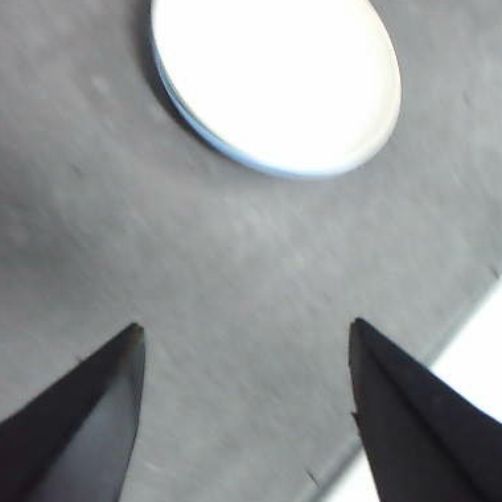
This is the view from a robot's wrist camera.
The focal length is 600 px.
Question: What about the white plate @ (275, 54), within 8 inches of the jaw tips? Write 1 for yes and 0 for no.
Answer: 0

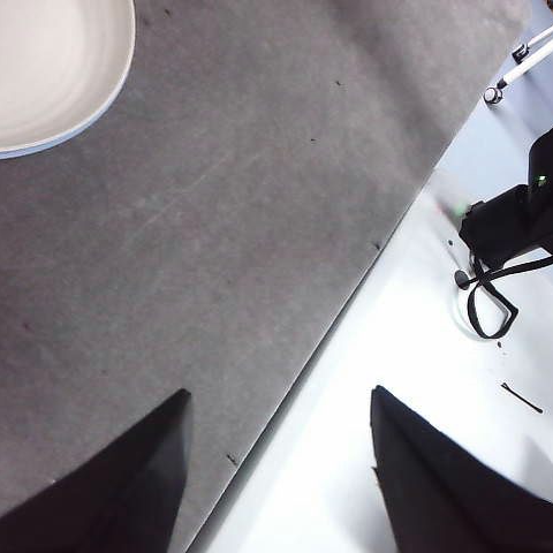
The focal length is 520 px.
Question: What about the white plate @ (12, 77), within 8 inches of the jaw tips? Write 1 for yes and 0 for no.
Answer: 0

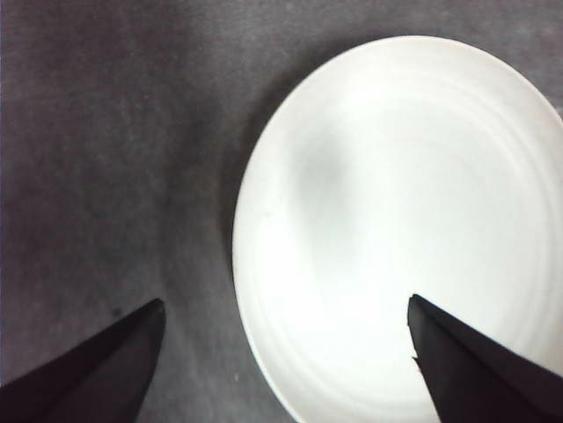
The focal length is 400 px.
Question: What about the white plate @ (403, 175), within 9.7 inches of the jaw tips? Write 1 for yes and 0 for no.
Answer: 1

